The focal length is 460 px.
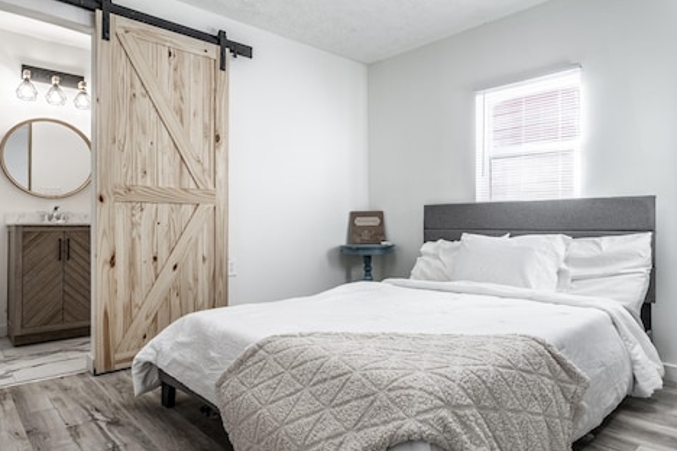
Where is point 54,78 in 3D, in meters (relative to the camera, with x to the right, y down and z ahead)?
(-2.65, -1.37, 4.43)

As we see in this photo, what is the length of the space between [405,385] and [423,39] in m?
3.60

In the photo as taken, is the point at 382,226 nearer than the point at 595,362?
No

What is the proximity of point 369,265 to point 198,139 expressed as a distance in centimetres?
187

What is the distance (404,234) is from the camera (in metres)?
4.48

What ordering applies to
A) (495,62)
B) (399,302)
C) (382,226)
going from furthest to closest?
(382,226)
(495,62)
(399,302)

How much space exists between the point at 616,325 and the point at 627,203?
40.7 inches

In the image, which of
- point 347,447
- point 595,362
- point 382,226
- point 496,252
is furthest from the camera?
point 382,226

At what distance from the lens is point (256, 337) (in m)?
1.94

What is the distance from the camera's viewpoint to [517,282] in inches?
115

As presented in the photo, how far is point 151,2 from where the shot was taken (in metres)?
3.41

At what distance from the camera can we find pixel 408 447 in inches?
49.3

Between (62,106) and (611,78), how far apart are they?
4.75 m

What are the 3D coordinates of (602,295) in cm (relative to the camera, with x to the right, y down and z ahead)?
(159, 42, 272)

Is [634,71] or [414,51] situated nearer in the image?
[634,71]

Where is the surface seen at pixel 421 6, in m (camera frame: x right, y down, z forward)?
(0.65, -1.69, 3.56)

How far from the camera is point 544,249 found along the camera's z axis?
301cm

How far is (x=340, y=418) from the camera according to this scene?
1408 mm

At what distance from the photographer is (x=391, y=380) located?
1.39m

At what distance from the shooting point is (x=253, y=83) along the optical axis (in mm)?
3964

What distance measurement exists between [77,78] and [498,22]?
13.0 feet

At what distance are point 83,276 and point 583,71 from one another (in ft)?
14.4

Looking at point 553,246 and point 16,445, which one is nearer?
point 16,445
